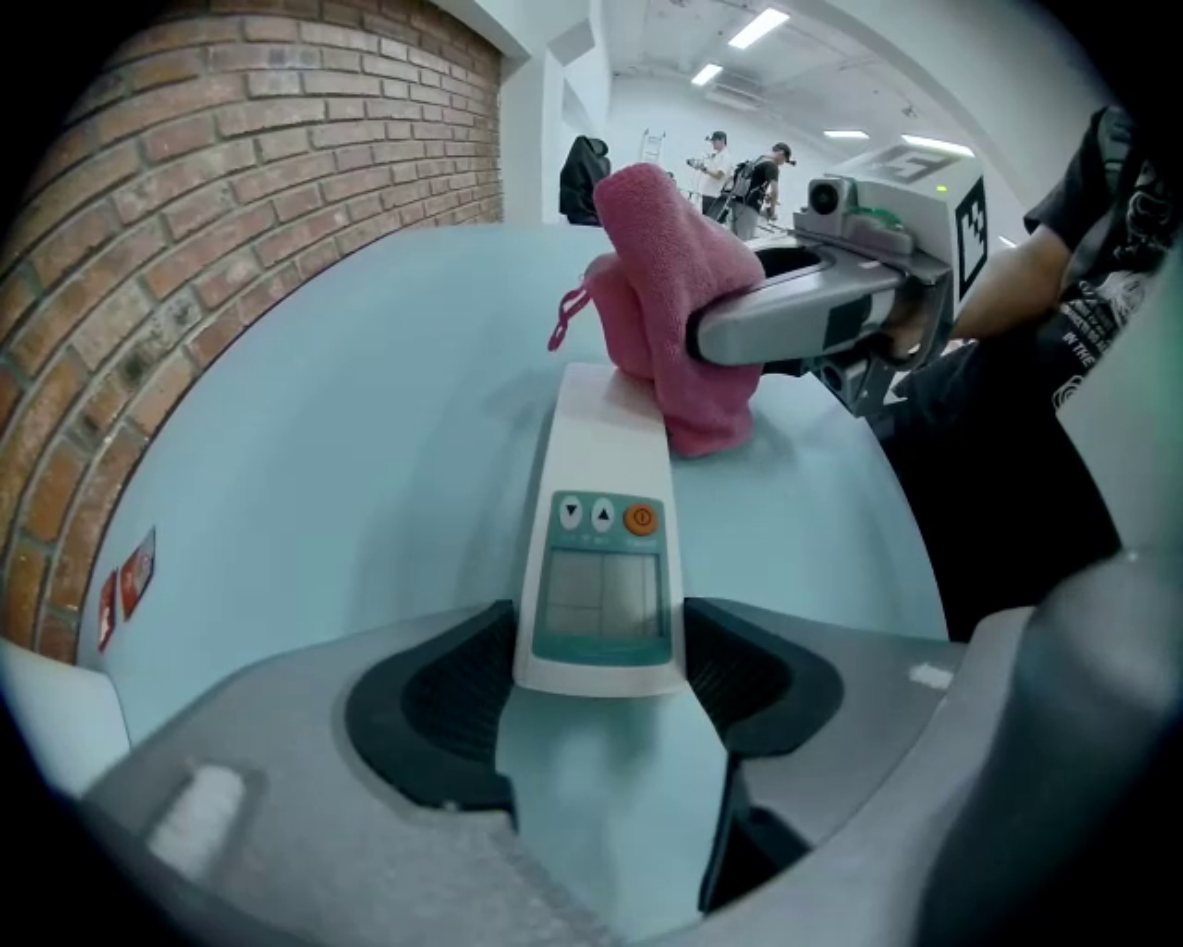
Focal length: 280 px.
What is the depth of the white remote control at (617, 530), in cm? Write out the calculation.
Physical span ≈ 5.5 cm
Opposite edges: (531, 530), (675, 530)
Apparent span = 675 - 531 = 144 px
Depth = focal length × physical span / apparent span = 280 × 5.5 / 144 = 10.7 cm
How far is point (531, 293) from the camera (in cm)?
25.2
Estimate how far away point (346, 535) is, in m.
0.10
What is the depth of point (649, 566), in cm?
9.6
